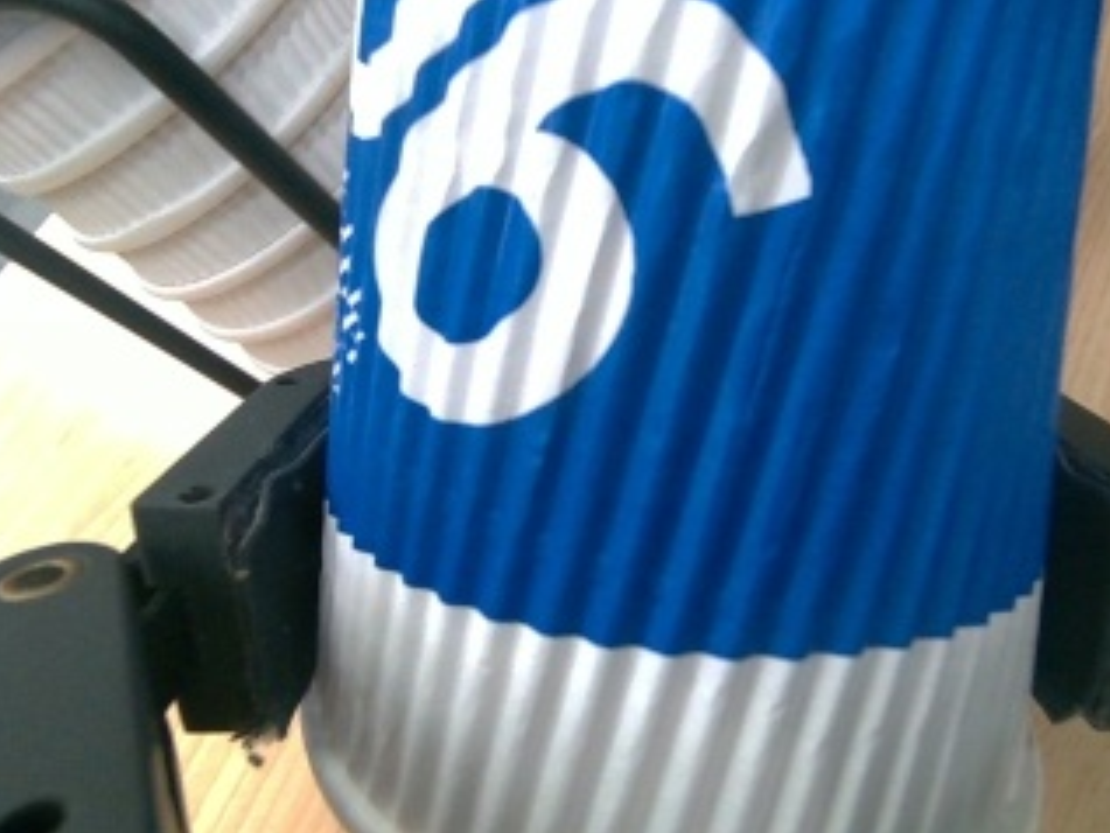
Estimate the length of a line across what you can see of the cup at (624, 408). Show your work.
True size ≈ 6.3 cm
Opposite edges: (334, 386), (1053, 441)
Apparent size = √((1053 − 334)² + (441 − 386)²) = 721 px
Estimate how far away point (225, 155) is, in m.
0.124
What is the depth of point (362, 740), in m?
0.069
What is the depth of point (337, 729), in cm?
7.2
